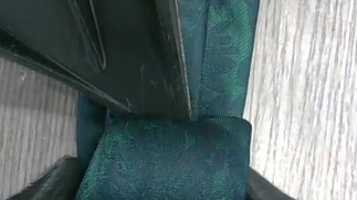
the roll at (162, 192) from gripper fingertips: 2.8 centimeters
